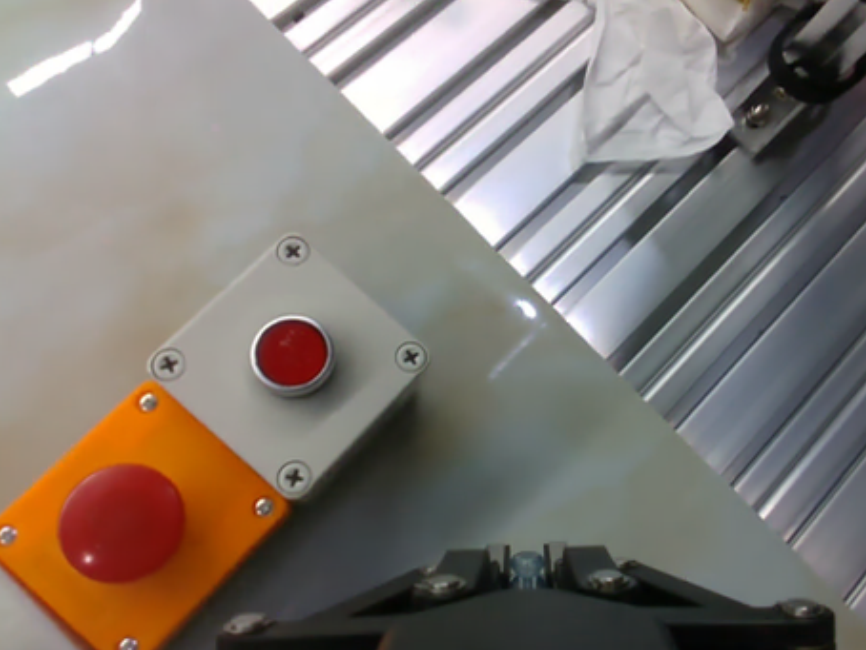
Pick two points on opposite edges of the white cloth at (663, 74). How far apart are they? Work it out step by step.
Actual size ≈ 6.9 cm
Opposite edges: (586, 74), (716, 74)
Apparent size = 716 − 586 = 130 px
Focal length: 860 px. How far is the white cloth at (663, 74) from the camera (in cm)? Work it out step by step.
Depth = focal length × actual size ÷ apparent size = 860 × 6.9 ÷ 130 = 45.6 cm
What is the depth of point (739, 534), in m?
0.414
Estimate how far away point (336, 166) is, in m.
0.416
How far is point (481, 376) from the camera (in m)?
0.407
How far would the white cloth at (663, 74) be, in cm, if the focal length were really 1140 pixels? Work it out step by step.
Depth = focal length × actual size ÷ apparent size = 1140 × 6.9 ÷ 130 = 60.5 cm
